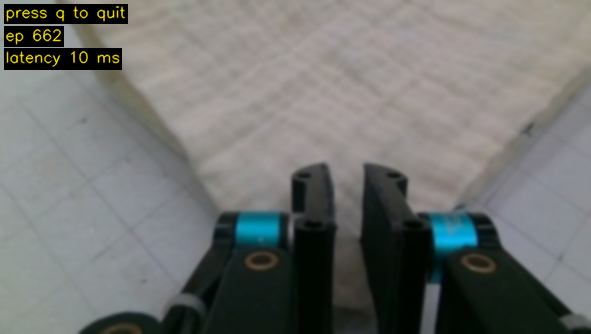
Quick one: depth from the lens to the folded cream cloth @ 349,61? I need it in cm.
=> 15.4 centimeters.
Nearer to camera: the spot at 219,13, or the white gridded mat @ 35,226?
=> The white gridded mat @ 35,226.
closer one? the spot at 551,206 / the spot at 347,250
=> The spot at 347,250.
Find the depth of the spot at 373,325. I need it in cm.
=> 10.3 centimeters.
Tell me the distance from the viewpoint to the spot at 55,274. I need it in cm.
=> 11.2 centimeters.
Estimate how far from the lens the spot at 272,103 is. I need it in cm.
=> 13.9 centimeters.
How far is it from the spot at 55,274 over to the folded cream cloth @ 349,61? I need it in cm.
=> 12.0 centimeters.
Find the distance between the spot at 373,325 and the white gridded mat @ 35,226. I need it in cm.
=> 10.3 centimeters.
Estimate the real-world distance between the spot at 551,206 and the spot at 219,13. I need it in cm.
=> 12.9 centimeters.
